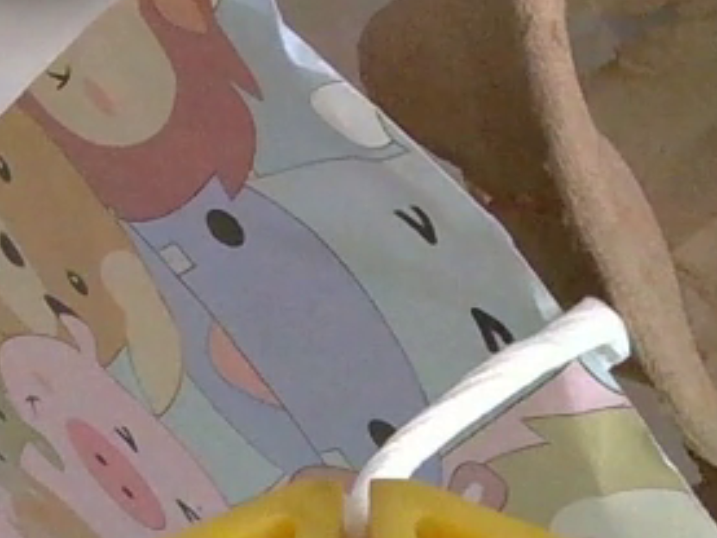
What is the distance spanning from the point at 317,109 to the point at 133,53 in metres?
0.031

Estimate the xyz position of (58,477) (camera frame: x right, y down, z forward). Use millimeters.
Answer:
(-67, 46, 232)

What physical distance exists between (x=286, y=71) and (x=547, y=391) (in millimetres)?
49

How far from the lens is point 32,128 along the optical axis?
0.161 m

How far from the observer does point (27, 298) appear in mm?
192

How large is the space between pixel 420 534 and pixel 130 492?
0.462 ft

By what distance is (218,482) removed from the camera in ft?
0.613

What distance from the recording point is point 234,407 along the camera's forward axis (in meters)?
0.170

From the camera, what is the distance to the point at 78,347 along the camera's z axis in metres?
0.190

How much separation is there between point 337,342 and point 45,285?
0.218 feet

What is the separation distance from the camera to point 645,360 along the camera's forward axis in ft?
0.406

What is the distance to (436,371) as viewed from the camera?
0.450 feet

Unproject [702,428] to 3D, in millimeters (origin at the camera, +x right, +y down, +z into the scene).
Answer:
(43, 20, 131)

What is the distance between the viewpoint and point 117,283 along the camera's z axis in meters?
0.170

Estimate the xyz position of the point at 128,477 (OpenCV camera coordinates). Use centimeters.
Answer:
(-4.6, 4.1, 20.9)

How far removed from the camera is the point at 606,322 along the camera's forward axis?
11.4 centimetres

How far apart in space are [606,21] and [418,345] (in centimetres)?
8.9
